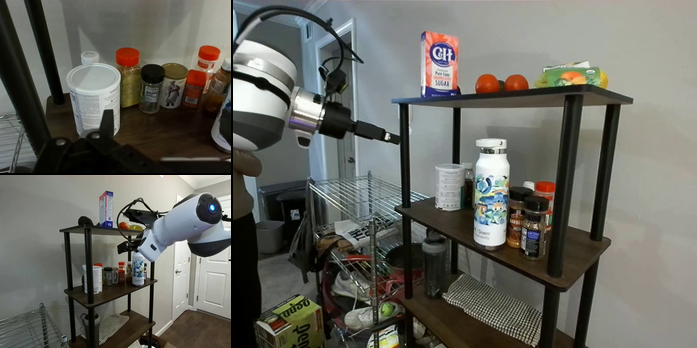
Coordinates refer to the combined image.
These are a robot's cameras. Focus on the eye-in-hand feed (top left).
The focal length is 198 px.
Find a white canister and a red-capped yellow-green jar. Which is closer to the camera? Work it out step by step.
White canister: at (93, 107), depth ≈ 36.6 cm
Red-capped yellow-green jar: at (130, 83), depth ≈ 47.6 cm
Comparison: 36.6 < 47.6
Closer to the camera: white canister
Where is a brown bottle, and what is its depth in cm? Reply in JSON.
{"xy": [218, 86], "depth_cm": 47.2}
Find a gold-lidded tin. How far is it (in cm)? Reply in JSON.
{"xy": [173, 90], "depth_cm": 48.7}
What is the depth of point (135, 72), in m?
0.46
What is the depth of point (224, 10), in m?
0.65
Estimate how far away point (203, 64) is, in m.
0.53
